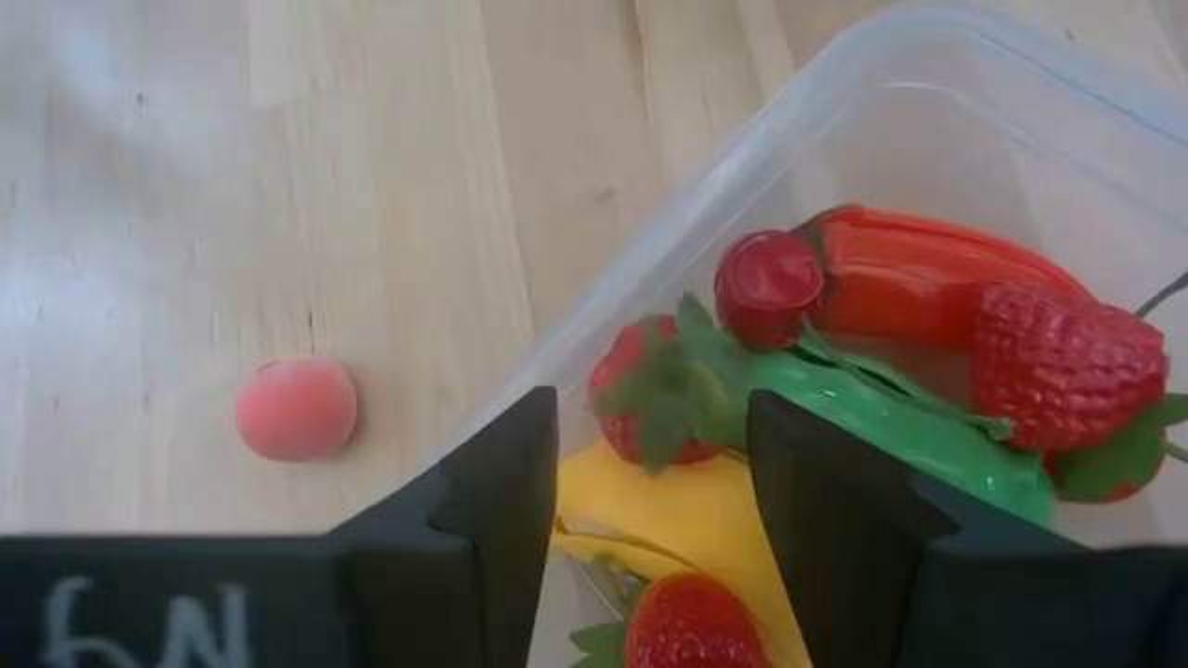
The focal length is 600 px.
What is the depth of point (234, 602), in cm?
3.3
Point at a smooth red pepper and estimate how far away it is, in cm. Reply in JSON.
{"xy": [929, 269], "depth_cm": 13.1}
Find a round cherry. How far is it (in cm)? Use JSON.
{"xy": [769, 288], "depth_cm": 12.9}
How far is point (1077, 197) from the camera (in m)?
0.16
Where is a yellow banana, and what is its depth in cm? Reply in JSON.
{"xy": [678, 520], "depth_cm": 12.8}
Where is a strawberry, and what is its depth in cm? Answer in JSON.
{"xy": [1064, 362], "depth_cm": 11.1}
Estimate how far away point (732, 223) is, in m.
0.17
